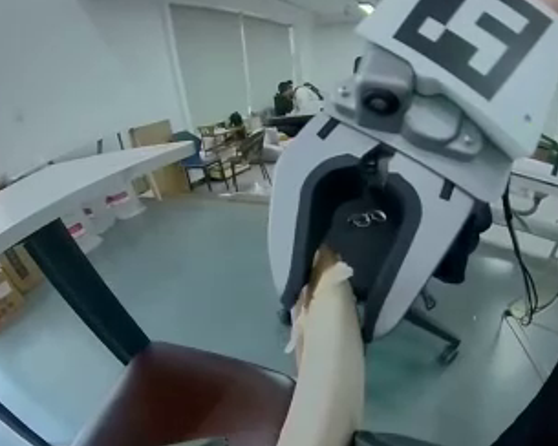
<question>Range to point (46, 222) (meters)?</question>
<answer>Approximately 0.233 meters.</answer>
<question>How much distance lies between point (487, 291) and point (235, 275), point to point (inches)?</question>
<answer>Approximately 52.1 inches.</answer>
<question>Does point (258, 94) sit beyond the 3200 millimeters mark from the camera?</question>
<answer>Yes.</answer>
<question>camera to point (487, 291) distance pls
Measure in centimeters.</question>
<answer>Approximately 113.4 centimeters.</answer>
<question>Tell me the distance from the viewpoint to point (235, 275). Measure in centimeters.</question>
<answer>Approximately 148.8 centimeters.</answer>
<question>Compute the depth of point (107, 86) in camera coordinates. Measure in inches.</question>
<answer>Approximately 111.1 inches.</answer>
